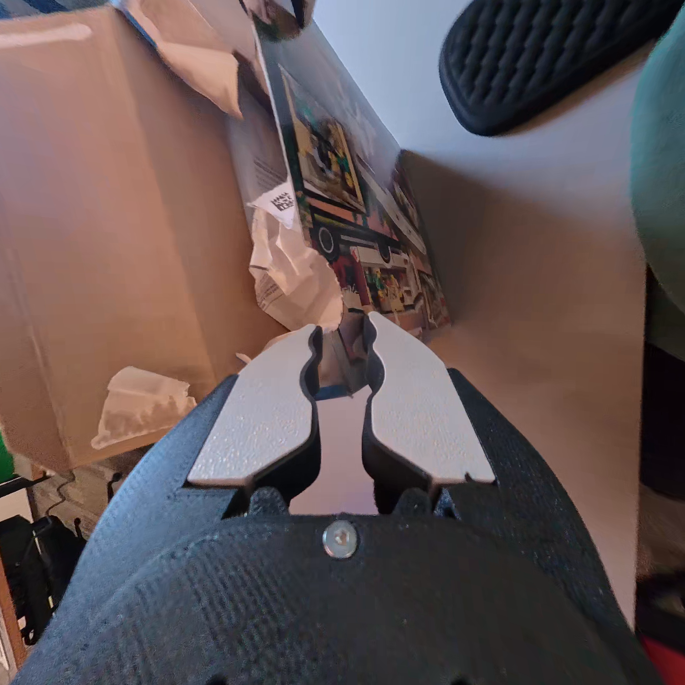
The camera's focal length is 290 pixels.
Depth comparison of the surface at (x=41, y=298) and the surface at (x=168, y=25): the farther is the surface at (x=168, y=25).
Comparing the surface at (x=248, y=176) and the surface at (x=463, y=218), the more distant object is the surface at (x=463, y=218).
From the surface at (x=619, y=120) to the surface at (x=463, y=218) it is 139 mm.
